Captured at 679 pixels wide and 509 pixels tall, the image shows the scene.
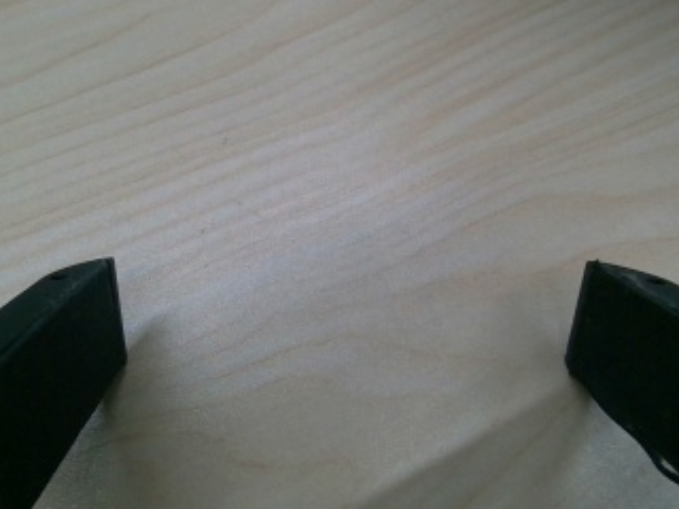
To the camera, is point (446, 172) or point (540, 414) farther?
point (446, 172)

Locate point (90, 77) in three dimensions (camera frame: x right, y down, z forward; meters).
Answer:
(-0.073, -0.052, 0.129)

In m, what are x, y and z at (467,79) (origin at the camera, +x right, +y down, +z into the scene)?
(0.037, -0.051, 0.136)

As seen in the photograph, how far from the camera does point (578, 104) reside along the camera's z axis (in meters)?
0.133

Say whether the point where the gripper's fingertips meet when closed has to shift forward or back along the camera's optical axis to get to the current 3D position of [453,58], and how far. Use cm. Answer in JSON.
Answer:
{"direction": "forward", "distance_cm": 2.5}

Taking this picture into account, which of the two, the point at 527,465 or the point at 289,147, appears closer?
the point at 527,465

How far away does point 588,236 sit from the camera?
0.115 m

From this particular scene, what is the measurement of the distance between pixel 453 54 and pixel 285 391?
0.109 meters

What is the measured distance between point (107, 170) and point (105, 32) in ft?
0.177

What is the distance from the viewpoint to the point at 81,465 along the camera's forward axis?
8.6 centimetres

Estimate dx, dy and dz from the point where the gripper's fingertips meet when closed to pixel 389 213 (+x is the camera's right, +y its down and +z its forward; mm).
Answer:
(11, -18, 0)

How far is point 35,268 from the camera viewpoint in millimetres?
103

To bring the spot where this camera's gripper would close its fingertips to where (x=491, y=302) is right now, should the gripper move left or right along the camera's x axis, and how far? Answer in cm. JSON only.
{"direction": "right", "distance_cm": 3.3}

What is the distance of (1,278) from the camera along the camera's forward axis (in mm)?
101

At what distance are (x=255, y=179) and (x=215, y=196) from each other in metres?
0.011

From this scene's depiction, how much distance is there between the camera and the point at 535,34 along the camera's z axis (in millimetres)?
145

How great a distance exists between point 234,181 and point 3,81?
0.080 meters

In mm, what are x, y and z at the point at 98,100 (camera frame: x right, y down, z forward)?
(-69, -44, 125)

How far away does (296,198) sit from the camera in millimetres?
115

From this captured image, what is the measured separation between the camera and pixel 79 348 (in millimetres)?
70

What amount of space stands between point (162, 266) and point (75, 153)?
0.043 meters

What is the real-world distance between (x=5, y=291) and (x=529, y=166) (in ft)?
0.432

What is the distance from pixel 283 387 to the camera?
0.095 metres

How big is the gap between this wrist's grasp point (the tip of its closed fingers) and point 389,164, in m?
0.034
